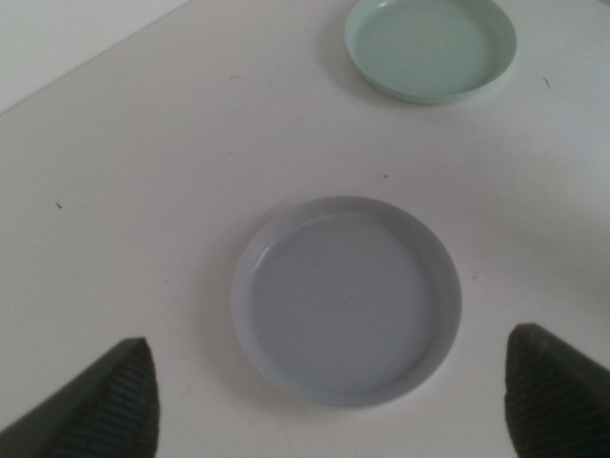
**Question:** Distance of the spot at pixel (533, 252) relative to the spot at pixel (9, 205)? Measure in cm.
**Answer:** 49.3

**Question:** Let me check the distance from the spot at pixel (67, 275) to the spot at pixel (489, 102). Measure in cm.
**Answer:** 45.9

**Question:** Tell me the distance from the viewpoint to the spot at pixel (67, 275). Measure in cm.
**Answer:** 51.4

